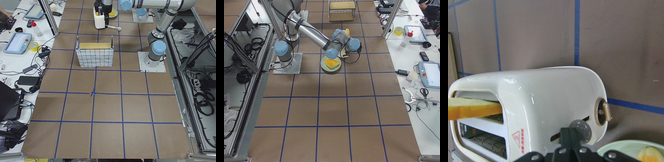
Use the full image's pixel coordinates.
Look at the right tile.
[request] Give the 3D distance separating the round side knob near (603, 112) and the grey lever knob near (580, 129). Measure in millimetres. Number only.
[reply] 77
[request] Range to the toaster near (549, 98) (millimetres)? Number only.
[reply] 153
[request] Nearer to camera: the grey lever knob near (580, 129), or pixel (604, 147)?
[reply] grey lever knob near (580, 129)
